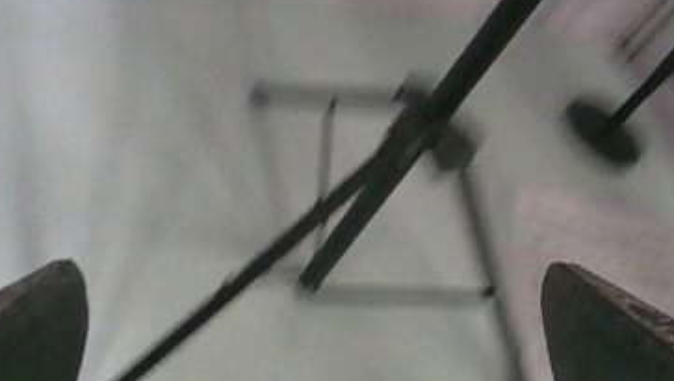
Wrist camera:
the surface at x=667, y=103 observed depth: 112.0 cm
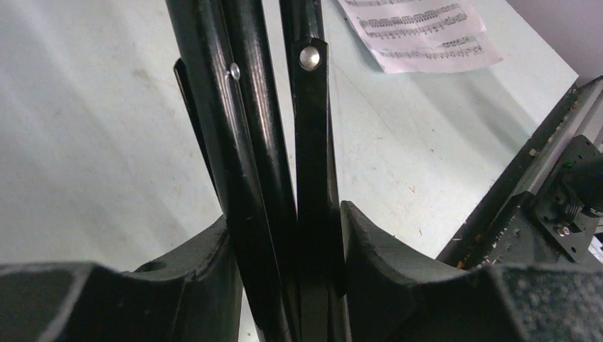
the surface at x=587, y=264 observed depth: 31.8 cm
